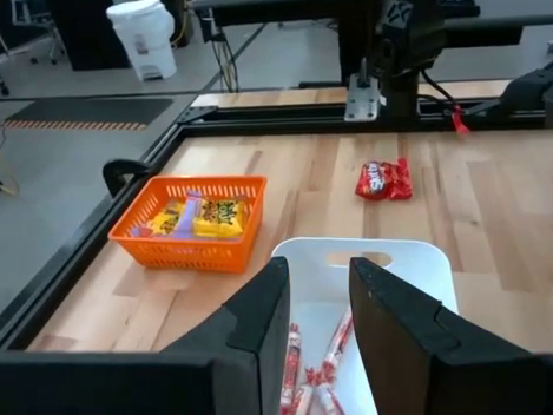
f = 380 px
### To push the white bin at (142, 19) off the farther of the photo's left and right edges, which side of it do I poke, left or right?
left

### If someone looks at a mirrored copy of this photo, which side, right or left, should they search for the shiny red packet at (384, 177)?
left

